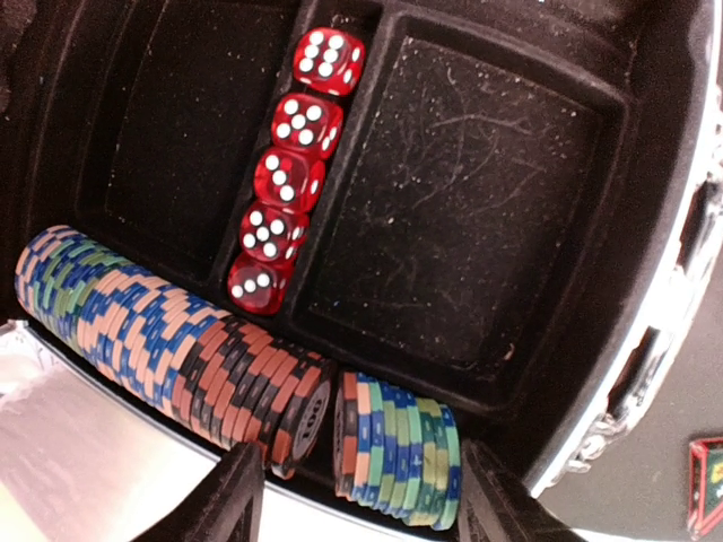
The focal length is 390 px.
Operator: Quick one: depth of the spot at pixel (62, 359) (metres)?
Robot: 0.120 m.
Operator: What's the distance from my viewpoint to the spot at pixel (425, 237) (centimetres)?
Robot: 11.3 cm.
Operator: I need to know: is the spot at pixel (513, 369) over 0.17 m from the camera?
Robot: No.
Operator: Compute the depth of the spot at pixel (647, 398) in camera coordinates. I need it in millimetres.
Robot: 103 mm.
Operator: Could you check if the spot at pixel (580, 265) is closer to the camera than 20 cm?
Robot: Yes.
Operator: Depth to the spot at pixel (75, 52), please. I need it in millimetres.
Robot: 96 mm.
